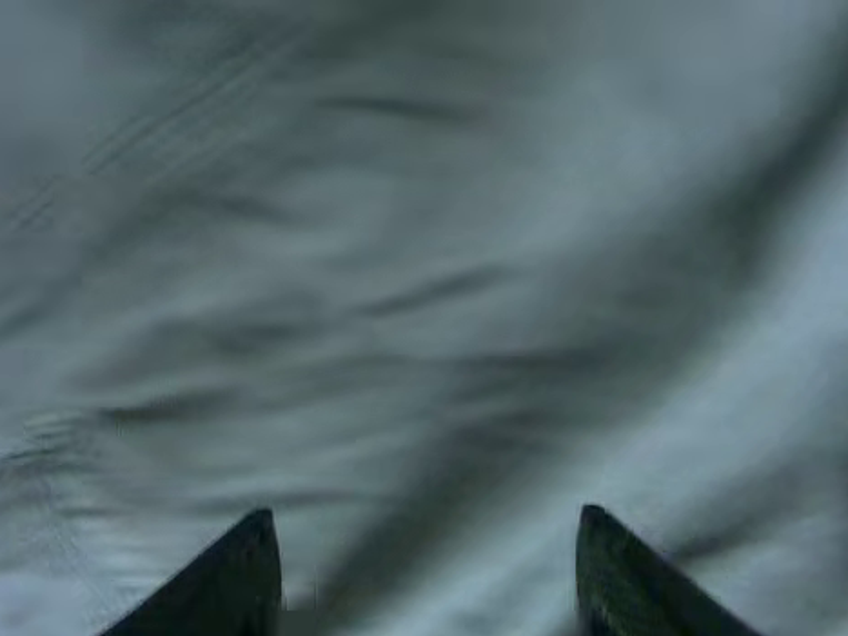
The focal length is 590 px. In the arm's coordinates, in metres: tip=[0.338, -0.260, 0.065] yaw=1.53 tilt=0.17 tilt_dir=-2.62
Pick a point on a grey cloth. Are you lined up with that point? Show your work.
Grey cloth: pixel (416, 271)
Going straight down, the gripper lands at: (455, 369)
Gap right in the picture ~ -0.010 m
Gap up in the picture ~ 0.028 m
Picture right, in the arm's axes = (cos(yaw), sin(yaw)) = (cos(1.53), sin(1.53)) = (0.041, 0.999)
Picture up, in the arm's axes = (-sin(yaw), cos(yaw)) = (-0.999, 0.041)
Move = gap right * picture right + gap up * picture up = -0.010 * (0.041, 0.999) + 0.028 * (-0.999, 0.041) = (-0.028, -0.009) m
Goal = tip + move = (0.338, -0.260) + (-0.028, -0.009) = (0.310, -0.269) m
Distance to move = sqrt((-0.028)**2 + (-0.009)**2) = 0.029 m
Lined up (within 0.02 m)? 0.029 >= 0.02, so no
